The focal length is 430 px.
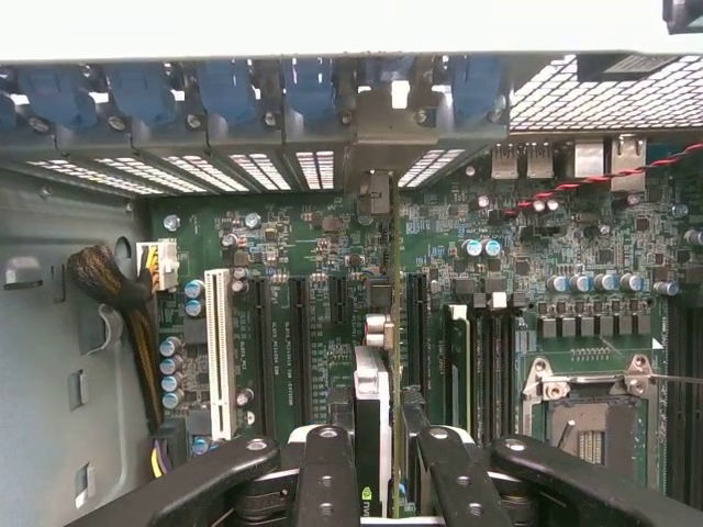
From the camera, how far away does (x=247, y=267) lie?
225 mm

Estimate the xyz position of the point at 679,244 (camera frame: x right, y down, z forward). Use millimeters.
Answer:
(179, -13, 233)

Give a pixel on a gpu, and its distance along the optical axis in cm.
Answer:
(371, 407), 13.1 cm

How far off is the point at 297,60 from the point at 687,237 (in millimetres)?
240

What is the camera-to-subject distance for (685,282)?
230 mm

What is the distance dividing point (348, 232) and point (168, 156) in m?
0.112

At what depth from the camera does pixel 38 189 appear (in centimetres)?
14.8

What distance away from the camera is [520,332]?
0.232m

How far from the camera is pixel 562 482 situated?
0.282 feet

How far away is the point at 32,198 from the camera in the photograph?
5.72 inches

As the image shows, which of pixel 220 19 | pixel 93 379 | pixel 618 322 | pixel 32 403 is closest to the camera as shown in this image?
pixel 220 19

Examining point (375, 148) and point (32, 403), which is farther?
point (32, 403)

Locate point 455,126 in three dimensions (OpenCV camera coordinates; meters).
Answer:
(0.029, -0.039, 0.118)

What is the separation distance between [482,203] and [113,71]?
0.553 ft

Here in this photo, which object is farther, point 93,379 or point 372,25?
point 93,379

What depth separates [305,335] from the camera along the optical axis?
0.742 ft

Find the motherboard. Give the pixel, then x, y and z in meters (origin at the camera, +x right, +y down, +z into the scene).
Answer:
(308, 253), at (-0.022, -0.008, 0.226)

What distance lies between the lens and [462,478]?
8.6 cm

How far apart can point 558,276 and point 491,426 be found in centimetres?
8.8
